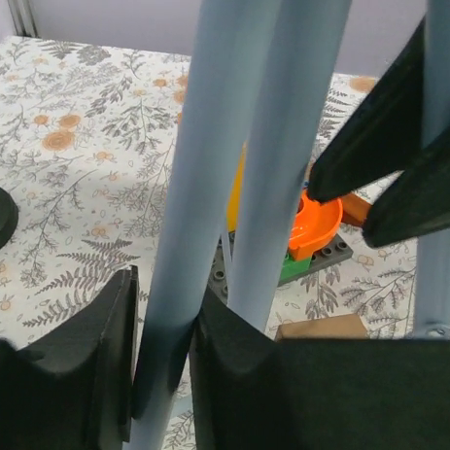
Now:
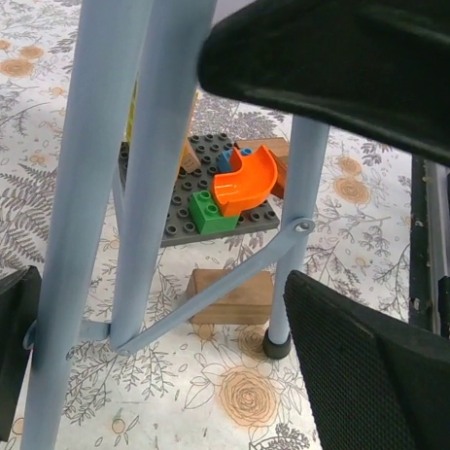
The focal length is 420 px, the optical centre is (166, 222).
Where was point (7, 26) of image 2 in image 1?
[41, 100]
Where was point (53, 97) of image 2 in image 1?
[100, 163]
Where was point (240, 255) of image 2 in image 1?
[319, 295]
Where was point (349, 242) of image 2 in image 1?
hidden
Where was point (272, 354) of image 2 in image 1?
hidden
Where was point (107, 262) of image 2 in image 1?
hidden
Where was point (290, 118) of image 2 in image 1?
[336, 132]
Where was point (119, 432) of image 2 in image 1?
out of view
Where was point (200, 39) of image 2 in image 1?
moved
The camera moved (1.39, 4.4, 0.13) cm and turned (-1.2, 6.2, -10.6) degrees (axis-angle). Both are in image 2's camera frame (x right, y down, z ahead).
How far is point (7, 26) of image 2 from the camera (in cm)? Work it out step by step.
Same point in image 1: (41, 100)
Lens distortion: small
With the camera's turn undone = (41, 100) rotated by (1.2, -6.2, 10.6) degrees = (16, 60)
Disparity in y = 60 - 26 = 34 px
Pixels from centre = 60 - 222 = -162 px
Depth = (focal length * move down - pixels from centre * move ahead) / disparity = (420 * 4.4 - (-162) * 0.13) / 34 = (1848 - (-21.06)) / 34 = 1869.06 / 34 = 55.0 cm
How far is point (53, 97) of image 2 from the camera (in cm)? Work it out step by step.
Same point in image 1: (100, 163)
Lens distortion: small
With the camera's turn undone = (100, 163) rotated by (1.2, -6.2, 10.6) degrees = (66, 137)
Disparity in y = 137 - 97 = 40 px
Pixels from centre = 137 - 222 = -85 px
Depth = (focal length * move down - pixels from centre * move ahead) / disparity = (420 * 4.4 - (-85) * 0.13) / 40 = (1848 - (-11.05)) / 40 = 1859.05 / 40 = 46.5 cm
